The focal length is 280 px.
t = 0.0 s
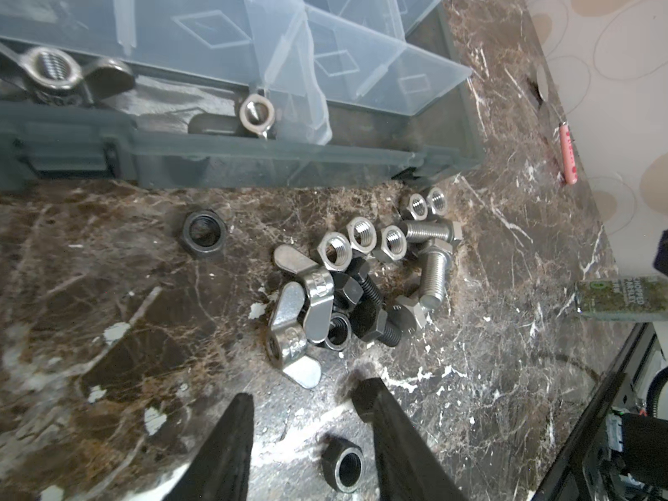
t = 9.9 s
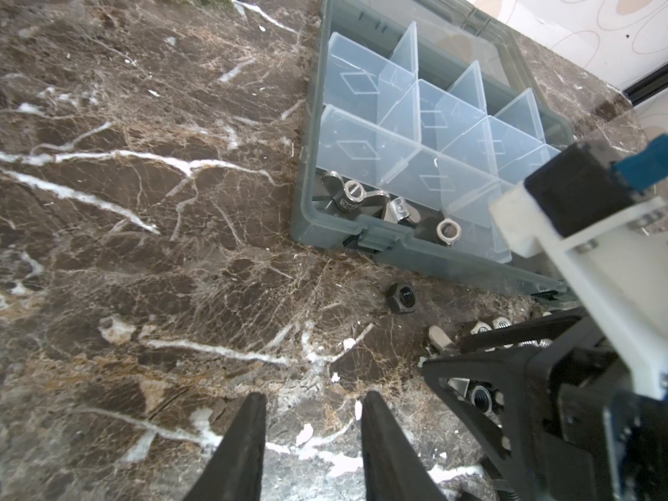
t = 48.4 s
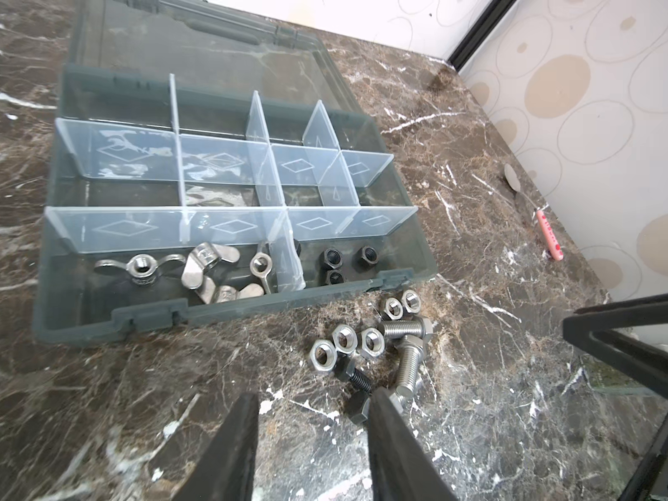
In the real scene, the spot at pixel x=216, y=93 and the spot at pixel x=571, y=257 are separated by 0.597 m, point to point.
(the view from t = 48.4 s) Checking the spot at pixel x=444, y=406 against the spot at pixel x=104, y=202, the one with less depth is the spot at pixel x=104, y=202.
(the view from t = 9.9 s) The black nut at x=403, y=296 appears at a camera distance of 0.222 m.
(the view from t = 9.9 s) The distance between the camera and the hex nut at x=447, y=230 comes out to 0.244 m.
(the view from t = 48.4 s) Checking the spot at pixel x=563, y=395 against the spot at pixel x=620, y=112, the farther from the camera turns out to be the spot at pixel x=620, y=112.
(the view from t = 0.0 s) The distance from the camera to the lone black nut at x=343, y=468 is 0.155 m.
